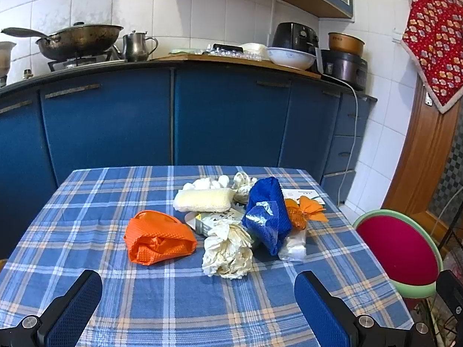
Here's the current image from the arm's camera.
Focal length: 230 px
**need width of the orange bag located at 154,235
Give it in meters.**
Around 0.085 m

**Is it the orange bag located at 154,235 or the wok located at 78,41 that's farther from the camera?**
The wok

